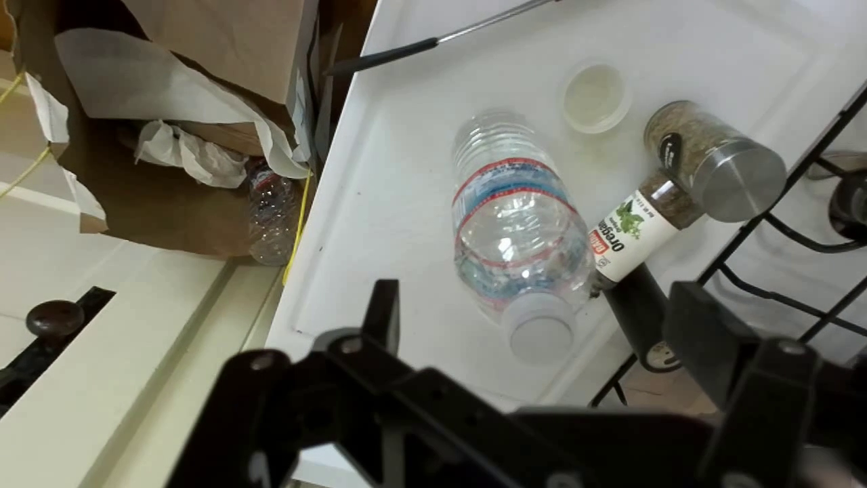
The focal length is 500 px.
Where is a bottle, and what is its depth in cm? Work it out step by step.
Pixel: (522, 249)
Edge pixels: (456, 269), (574, 208)
Size in the image = √((574 − 456)² + (269 − 208)²) = 133 px
Real size ≈ 5.9 cm
Depth = focal length × real size / size in the image = 500 × 5.9 / 133 = 22.2 cm
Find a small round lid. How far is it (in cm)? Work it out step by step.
Pixel: (537, 316)
Edge pixels: (538, 293), (538, 364)
Size in the image = 364 − 293 = 71 px
Real size ≈ 2.8 cm
Depth = focal length × real size / size in the image = 500 × 2.8 / 71 = 19.7 cm
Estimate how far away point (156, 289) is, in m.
0.606
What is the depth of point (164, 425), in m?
0.480
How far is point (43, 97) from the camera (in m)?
0.404
